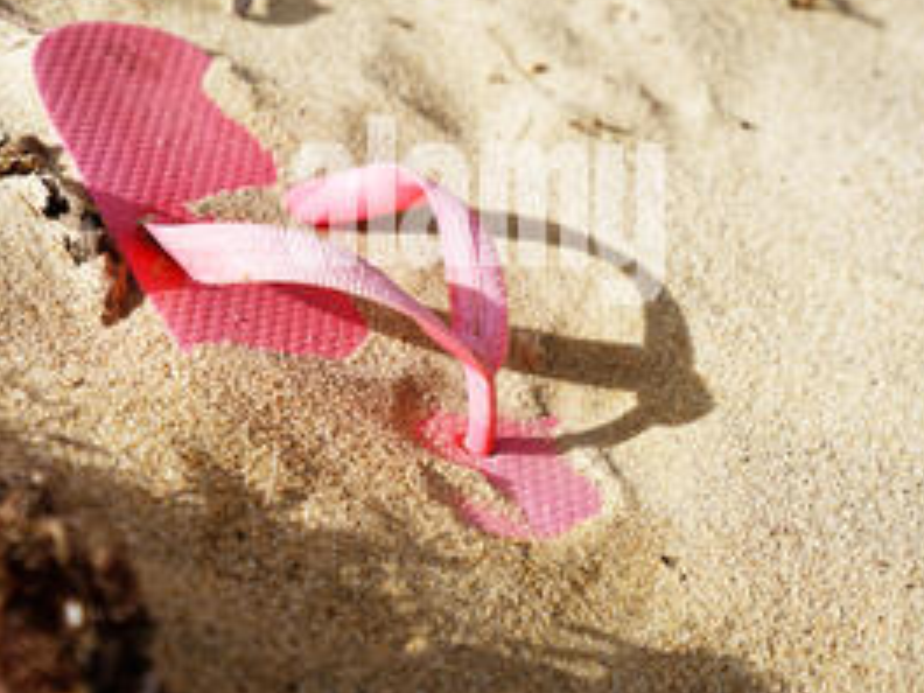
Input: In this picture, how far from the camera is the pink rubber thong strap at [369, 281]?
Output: 496mm
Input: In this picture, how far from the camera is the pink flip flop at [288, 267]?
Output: 498mm
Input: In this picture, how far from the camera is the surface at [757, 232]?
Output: 584mm
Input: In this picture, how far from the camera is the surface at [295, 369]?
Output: 510mm
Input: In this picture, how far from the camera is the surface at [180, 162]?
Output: 556mm
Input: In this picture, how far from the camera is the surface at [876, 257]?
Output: 581mm
